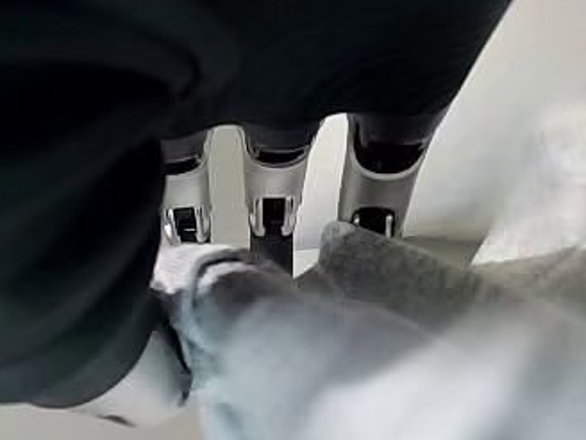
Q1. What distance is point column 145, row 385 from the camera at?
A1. 11 cm

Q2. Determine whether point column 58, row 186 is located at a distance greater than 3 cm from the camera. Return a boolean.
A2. true

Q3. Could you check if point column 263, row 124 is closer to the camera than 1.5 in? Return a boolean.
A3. false

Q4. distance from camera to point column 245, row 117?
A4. 9 cm

